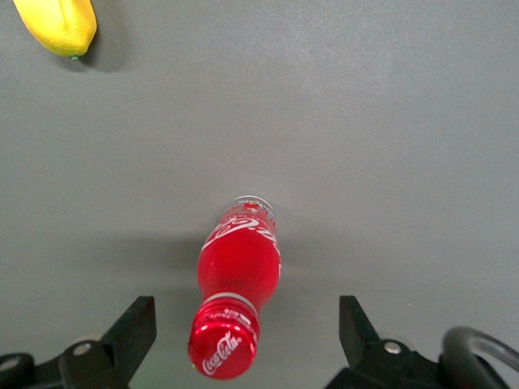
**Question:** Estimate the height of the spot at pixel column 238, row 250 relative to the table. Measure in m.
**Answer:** 0.131

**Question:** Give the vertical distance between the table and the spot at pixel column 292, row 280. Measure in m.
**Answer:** 0.000

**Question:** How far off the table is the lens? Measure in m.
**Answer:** 0.289

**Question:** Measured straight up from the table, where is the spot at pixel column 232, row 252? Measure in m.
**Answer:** 0.133

